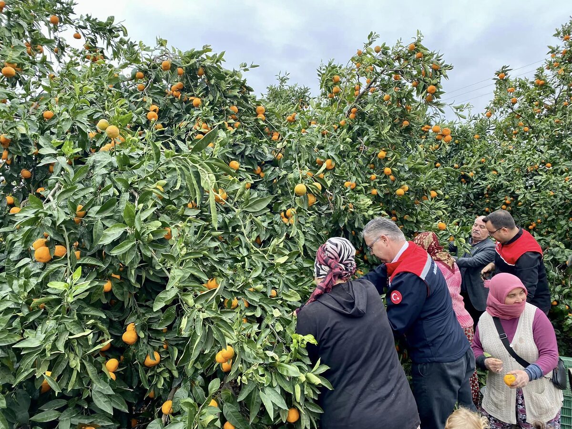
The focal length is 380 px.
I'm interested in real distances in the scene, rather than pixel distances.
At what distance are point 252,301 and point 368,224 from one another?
90 cm

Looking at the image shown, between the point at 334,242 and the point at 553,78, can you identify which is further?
the point at 553,78

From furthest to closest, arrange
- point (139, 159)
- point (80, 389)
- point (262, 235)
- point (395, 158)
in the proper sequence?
point (395, 158)
point (262, 235)
point (139, 159)
point (80, 389)

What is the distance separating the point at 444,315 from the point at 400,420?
2.28 ft

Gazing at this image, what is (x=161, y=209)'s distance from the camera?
1502 mm

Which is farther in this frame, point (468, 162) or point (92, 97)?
point (468, 162)

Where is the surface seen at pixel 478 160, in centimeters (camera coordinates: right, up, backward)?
(256, 72, -501)

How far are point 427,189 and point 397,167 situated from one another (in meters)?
0.30

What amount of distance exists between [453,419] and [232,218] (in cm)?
140

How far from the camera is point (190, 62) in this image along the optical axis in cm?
270

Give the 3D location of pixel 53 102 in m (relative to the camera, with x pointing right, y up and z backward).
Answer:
(-1.21, 0.58, -1.95)

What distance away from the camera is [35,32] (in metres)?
2.71

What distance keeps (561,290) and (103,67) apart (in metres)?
4.66

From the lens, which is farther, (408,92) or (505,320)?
(408,92)

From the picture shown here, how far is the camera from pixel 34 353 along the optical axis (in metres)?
1.12

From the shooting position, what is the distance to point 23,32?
2592mm

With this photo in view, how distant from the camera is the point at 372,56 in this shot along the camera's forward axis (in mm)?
3068

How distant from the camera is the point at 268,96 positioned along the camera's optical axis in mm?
6867

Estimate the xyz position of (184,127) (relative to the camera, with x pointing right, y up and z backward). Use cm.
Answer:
(-70, 60, -260)

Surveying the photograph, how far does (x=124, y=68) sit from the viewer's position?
2.77 m

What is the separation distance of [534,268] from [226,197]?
2507mm

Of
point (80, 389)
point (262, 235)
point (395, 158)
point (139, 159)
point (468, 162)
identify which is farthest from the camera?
point (468, 162)

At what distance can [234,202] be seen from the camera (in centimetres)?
179
